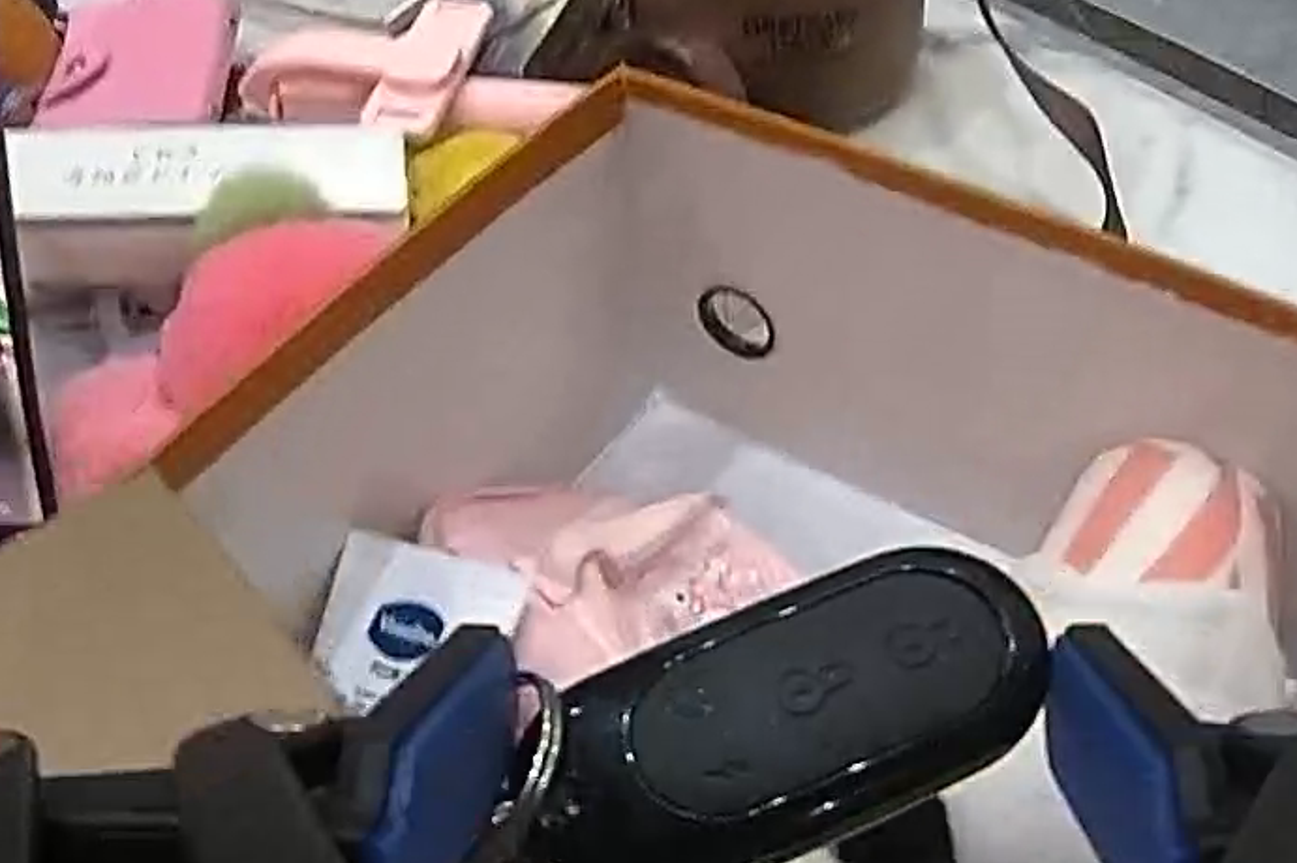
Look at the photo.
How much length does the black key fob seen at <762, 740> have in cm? 5.8
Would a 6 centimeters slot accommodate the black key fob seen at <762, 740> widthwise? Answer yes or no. Yes
